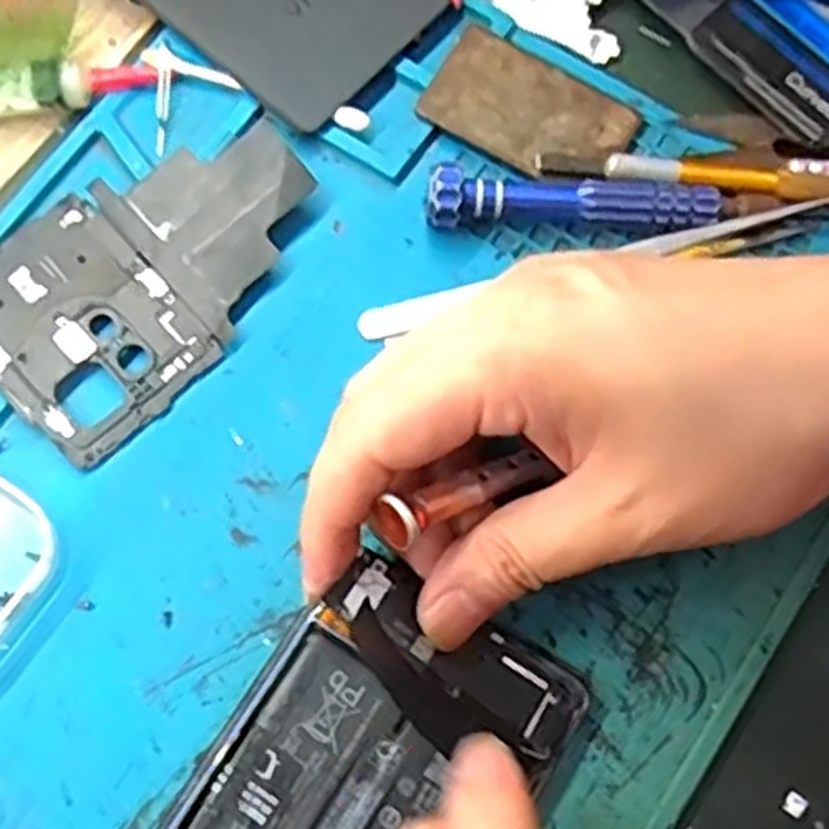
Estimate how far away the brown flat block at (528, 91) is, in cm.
28.7
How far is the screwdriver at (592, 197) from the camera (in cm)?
27.4
